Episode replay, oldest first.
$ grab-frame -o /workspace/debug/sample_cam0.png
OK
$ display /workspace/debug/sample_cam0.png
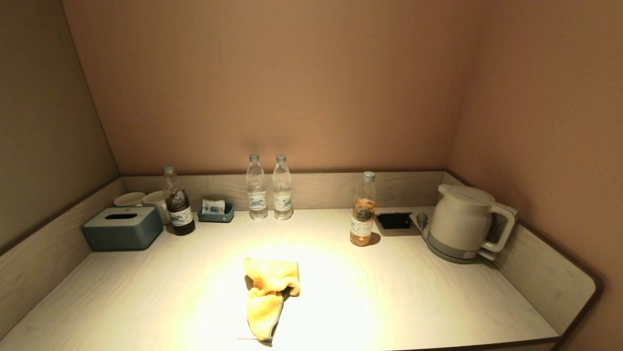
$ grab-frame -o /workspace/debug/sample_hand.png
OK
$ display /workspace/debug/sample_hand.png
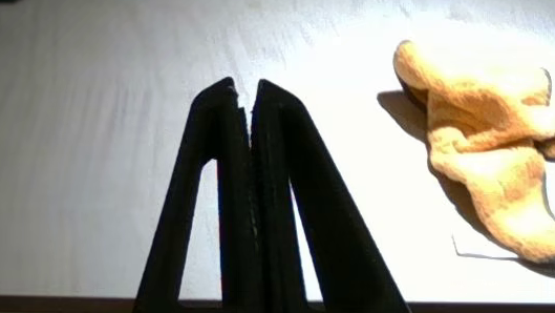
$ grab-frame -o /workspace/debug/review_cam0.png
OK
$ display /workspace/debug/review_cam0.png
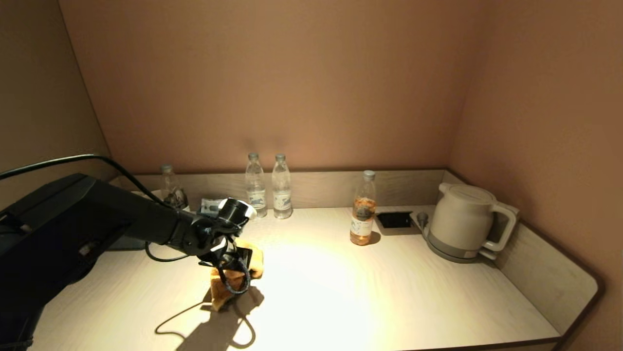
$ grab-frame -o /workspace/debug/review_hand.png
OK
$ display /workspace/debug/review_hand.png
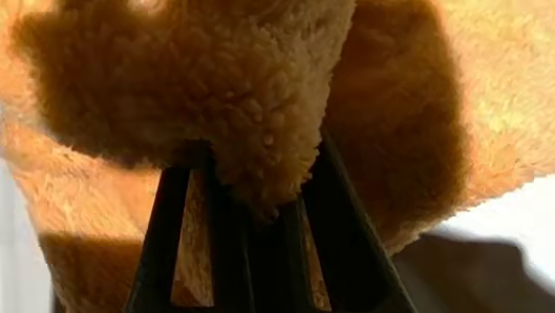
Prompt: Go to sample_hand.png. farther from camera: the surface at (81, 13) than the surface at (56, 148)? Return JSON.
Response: {"answer": true}

